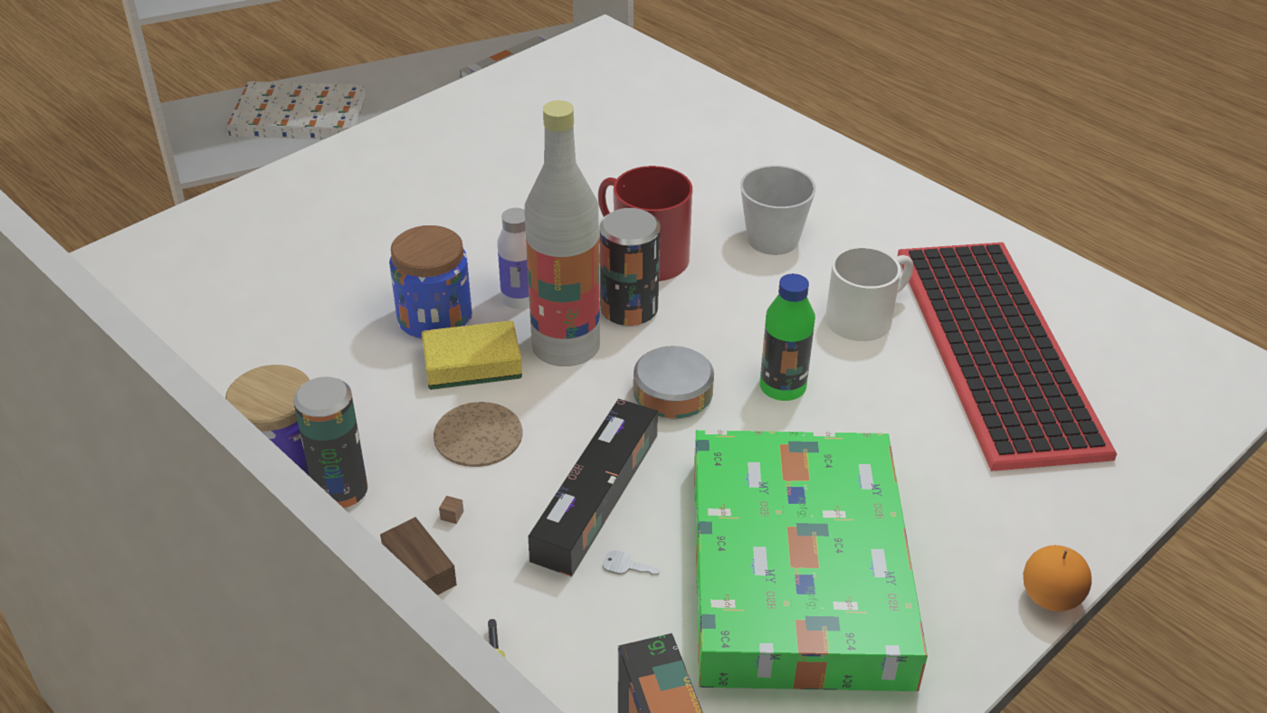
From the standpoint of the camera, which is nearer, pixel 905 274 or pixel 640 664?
pixel 640 664

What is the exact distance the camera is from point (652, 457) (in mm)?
1395

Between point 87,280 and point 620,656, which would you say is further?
point 620,656

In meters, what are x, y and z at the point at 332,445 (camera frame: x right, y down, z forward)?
(-0.279, 0.083, 1.276)

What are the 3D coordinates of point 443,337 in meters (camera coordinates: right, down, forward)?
(-0.205, -0.020, 1.484)

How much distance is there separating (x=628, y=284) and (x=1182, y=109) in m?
2.195

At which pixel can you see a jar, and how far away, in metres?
(430,280), 1.468 metres

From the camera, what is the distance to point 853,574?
47.91 inches

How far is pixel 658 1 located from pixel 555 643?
265.5cm

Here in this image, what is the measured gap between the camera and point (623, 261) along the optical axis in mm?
1482

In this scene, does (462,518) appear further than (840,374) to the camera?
No

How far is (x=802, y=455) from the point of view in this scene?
1.326m

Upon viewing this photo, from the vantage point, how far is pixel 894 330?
1546mm

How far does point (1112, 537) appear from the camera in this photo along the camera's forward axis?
1.319m

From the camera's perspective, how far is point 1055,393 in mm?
1446

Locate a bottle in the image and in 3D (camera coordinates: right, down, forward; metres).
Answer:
(562, 249), at (-0.072, -0.109, 1.391)

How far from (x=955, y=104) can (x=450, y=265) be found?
2051mm

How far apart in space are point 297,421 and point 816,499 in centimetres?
49.7

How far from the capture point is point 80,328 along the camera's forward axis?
824mm
